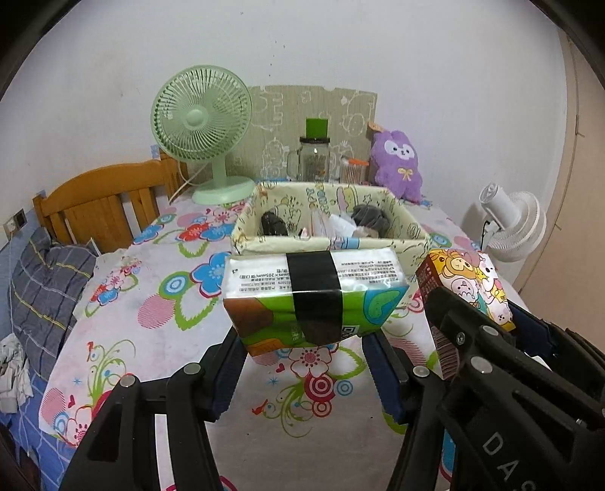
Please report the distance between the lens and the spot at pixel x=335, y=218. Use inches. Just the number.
12.5
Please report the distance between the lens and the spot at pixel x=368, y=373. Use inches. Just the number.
7.9
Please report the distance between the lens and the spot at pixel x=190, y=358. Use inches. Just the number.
8.0
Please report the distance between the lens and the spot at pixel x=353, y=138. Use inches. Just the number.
23.6
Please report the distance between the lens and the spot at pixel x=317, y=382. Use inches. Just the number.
7.6
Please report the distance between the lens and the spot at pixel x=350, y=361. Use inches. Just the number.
8.3
